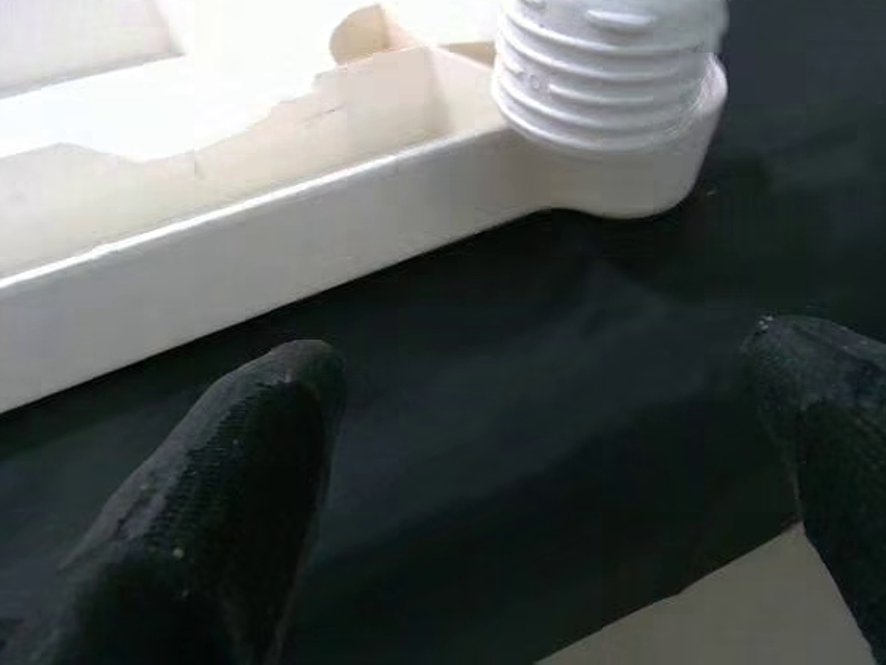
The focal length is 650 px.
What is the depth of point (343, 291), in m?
0.191
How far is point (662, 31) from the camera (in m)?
0.144
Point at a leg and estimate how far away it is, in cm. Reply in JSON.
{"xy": [614, 34], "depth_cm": 14.4}
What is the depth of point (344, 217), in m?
0.166
